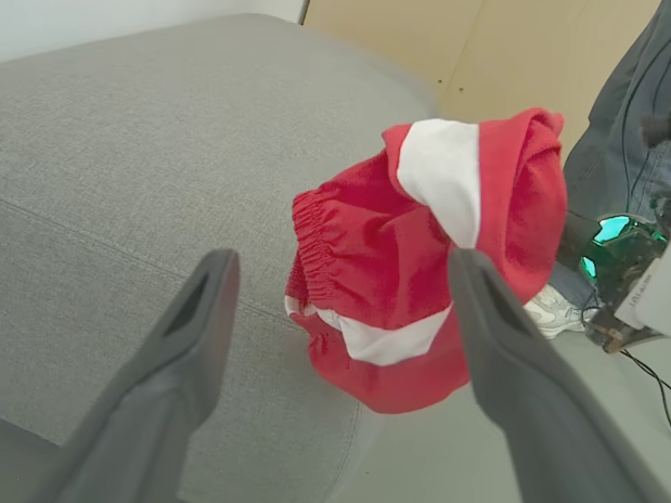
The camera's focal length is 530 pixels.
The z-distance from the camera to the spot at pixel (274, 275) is 17.4 inches.
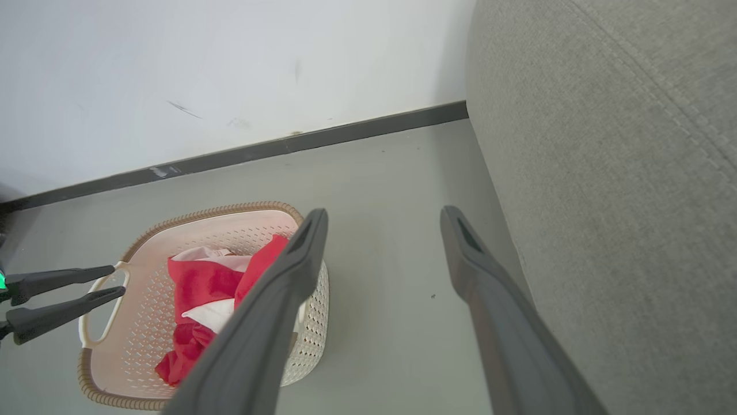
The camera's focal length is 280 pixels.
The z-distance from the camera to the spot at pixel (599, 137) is 6.4 inches.
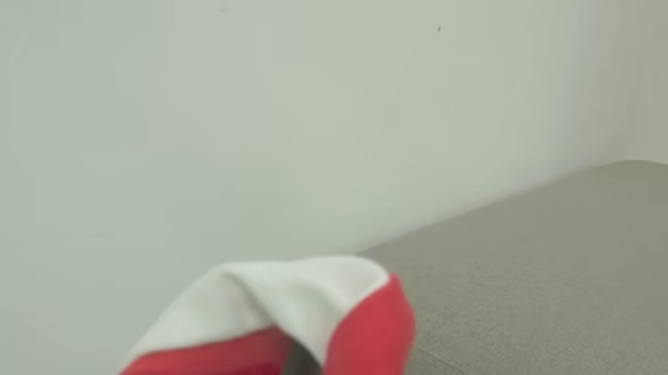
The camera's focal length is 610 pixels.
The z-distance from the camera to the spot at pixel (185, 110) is 22.6 inches.
